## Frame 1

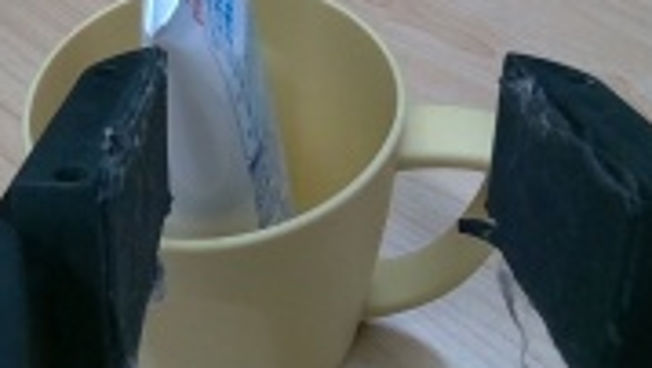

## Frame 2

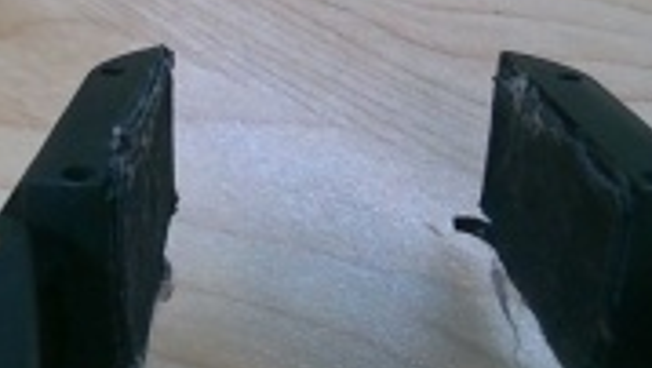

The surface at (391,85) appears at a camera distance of 13.9 centimetres.
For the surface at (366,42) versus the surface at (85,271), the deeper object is the surface at (366,42).
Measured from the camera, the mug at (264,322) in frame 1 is 18.6 centimetres away.
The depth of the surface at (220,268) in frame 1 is 16.0 centimetres.
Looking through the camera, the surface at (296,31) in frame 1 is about 21.0 centimetres away.
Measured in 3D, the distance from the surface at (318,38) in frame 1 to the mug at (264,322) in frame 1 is 7.4 centimetres.
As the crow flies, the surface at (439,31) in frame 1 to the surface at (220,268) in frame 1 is 21.1 centimetres.
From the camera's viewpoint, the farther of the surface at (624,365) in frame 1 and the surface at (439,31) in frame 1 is the surface at (439,31) in frame 1.
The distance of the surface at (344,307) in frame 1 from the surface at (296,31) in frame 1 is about 7.3 centimetres.
